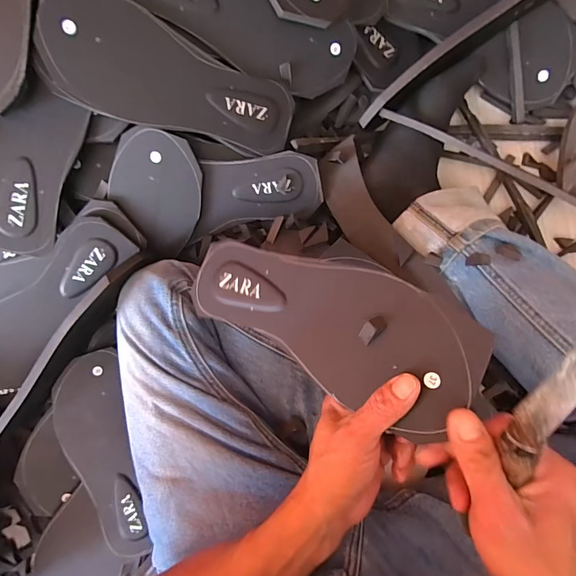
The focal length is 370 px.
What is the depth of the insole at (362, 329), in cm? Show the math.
Edge pixels: (205, 257), (477, 397)
Actual size ~ 24.7 cm
Apparent size = sqrt((477 - 205)**2 + (397 - 257)**2) = 306 px
Depth = focal length * actual size / apparent size = 370 * 24.7 / 306 = 29.9 cm
